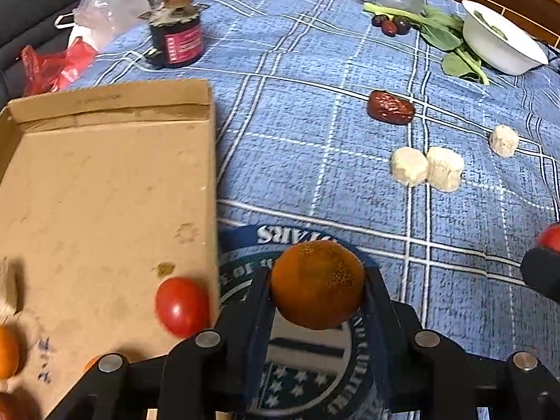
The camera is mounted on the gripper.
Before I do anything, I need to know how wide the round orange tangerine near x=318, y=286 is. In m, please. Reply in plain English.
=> The breadth of the round orange tangerine near x=318, y=286 is about 0.031 m.
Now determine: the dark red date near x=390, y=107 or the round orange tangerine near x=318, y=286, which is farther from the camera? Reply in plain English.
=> Of the dark red date near x=390, y=107 and the round orange tangerine near x=318, y=286, the one sitting further away is the dark red date.
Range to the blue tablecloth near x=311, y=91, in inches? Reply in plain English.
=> In this image, the depth of the blue tablecloth near x=311, y=91 is roughly 11.7 in.
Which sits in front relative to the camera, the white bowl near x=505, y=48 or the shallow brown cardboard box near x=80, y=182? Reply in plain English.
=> Out of the white bowl near x=505, y=48 and the shallow brown cardboard box near x=80, y=182, closest to the camera is the shallow brown cardboard box.
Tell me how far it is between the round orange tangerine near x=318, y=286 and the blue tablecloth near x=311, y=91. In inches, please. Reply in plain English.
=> The blue tablecloth near x=311, y=91 lies at a distance from the round orange tangerine near x=318, y=286 of about 9.1 in.
